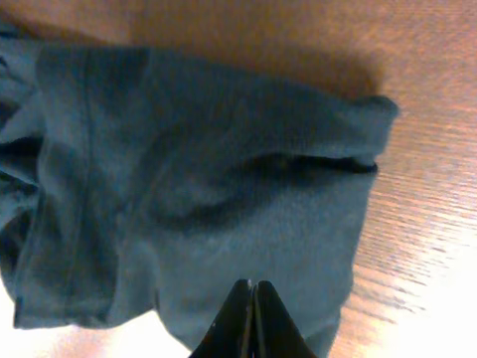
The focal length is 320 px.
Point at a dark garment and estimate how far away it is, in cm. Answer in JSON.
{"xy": [172, 169], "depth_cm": 17.1}
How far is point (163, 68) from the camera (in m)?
0.170
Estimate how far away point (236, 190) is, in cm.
15.6
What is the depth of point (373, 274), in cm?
16.9
